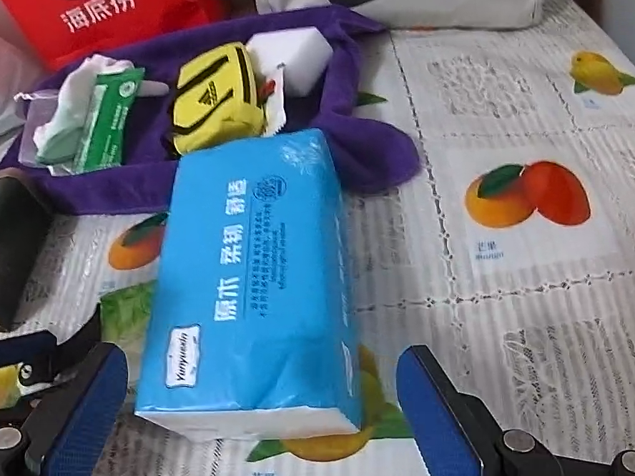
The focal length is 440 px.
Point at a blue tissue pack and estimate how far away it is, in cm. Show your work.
Position in the image: (254, 279)
Edge pixels: (153, 290), (349, 281)
Size in the image = sqrt((349 - 153)^2 + (290 - 281)^2) = 196 px
Real size ≈ 9.1 cm
Distance from the camera = focal length * real size / size in the image = 440 * 9.1 / 196 = 20.4 cm
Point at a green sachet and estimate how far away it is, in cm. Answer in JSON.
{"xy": [111, 121], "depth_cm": 37.8}
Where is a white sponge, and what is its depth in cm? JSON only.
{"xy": [289, 50], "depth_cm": 30.4}
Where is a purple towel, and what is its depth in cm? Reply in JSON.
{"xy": [368, 150], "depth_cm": 26.7}
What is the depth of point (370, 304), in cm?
22.8
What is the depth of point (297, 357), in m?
0.164
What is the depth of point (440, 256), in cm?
23.0
